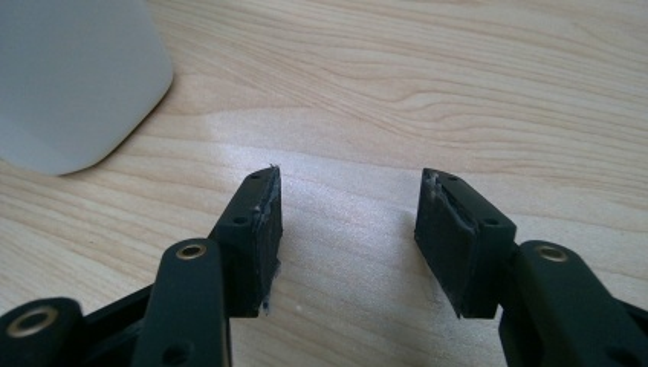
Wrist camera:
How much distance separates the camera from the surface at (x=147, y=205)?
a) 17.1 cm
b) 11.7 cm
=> b
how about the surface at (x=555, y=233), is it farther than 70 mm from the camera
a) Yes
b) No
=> a
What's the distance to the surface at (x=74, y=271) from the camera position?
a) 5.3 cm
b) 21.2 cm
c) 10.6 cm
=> c
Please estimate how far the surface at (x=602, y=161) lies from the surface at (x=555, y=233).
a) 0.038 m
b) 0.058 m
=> a
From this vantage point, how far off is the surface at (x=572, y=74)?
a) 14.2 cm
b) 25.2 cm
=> a
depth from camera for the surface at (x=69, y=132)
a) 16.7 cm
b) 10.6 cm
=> b
